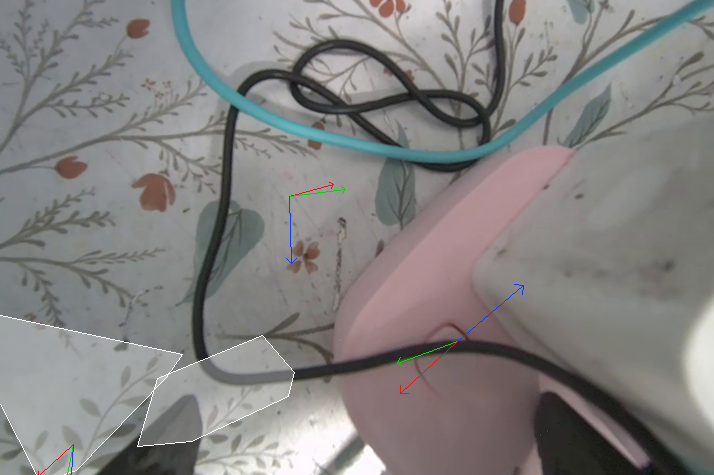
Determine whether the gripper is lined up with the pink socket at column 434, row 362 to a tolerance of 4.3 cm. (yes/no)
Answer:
Yes.
